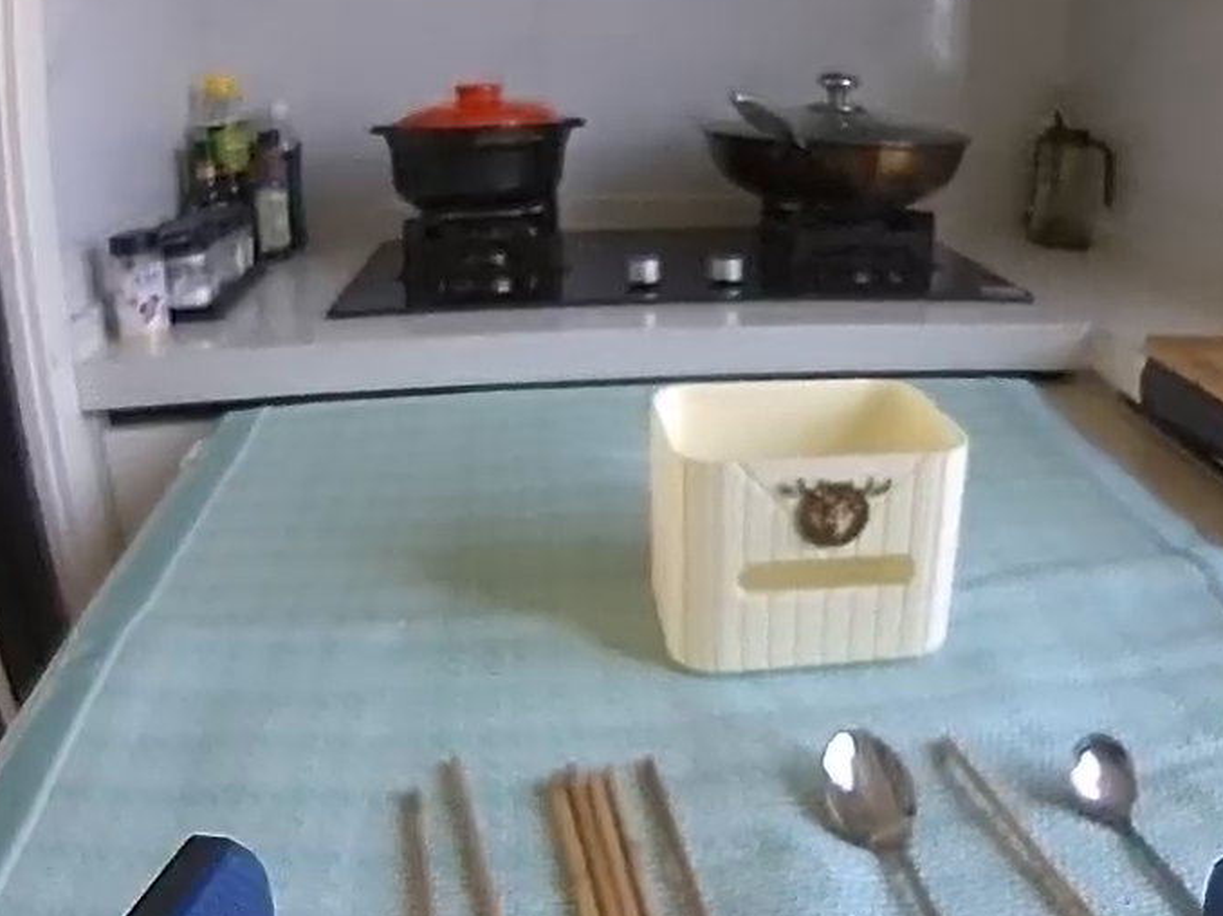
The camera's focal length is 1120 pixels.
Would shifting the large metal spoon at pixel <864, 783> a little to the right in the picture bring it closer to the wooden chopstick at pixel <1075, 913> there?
yes
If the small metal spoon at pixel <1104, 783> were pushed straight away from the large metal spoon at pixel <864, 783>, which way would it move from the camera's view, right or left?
right
